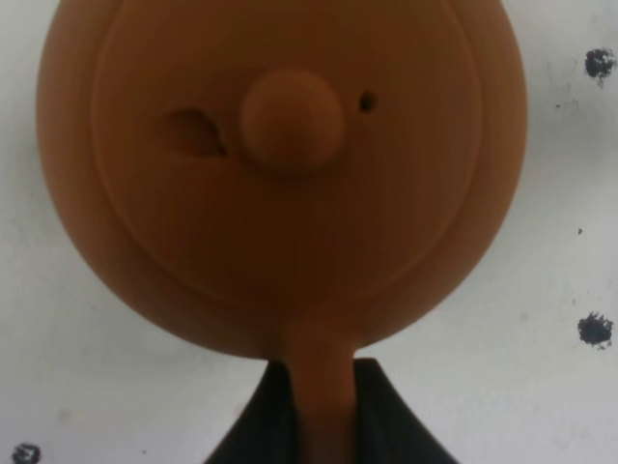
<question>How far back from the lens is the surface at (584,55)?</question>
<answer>approx. 14.9 centimeters</answer>
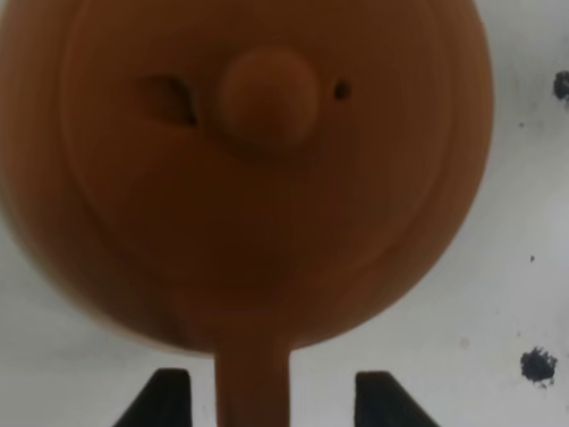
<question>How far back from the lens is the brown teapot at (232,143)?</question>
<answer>approx. 9.4 centimeters</answer>
